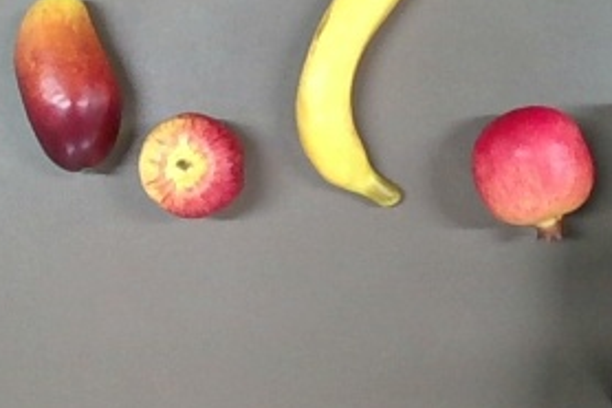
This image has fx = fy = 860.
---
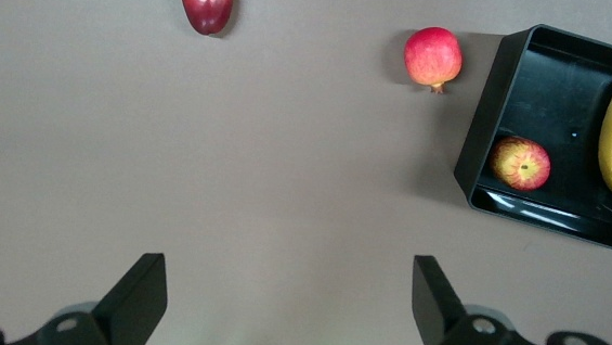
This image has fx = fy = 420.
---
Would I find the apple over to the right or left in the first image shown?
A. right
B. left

B

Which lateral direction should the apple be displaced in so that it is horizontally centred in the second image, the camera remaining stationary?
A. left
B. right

A

